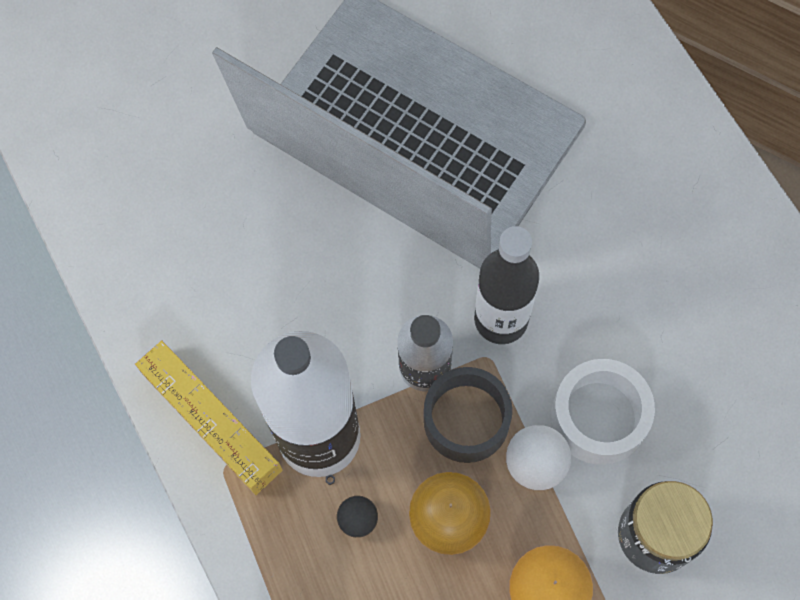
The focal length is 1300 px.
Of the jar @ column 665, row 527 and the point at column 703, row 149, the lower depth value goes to the jar @ column 665, row 527.
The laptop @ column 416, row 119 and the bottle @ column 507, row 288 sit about 1.0 ft from each other.
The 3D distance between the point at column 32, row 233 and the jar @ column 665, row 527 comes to 4.2 ft.
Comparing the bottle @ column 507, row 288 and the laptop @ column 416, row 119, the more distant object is the laptop.
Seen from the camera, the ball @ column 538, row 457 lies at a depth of 4.3 ft.
